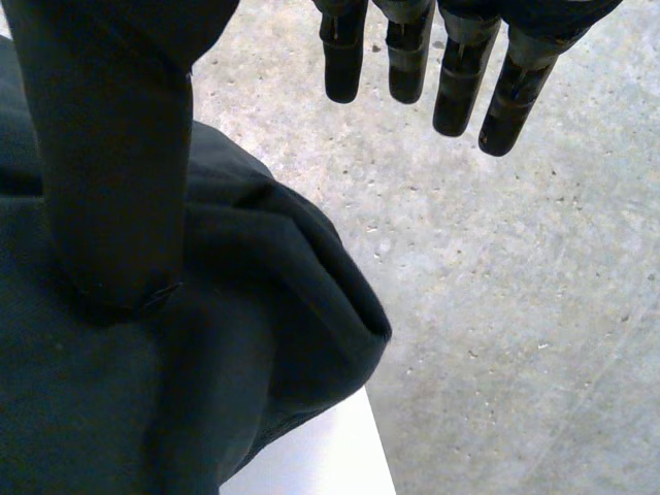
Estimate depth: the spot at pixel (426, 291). The spot at pixel (426, 291) sits about 56.9 cm away.
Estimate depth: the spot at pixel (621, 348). The spot at pixel (621, 348) sits about 63.7 cm away.
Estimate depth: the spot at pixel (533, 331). The spot at pixel (533, 331) sits about 61.1 cm away.
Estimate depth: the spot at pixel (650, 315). The spot at pixel (650, 315) sits about 61.9 cm away.
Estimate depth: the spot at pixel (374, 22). The spot at pixel (374, 22) sits about 45.1 cm away.
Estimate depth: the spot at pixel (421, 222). The spot at pixel (421, 222) sits about 53.4 cm away.
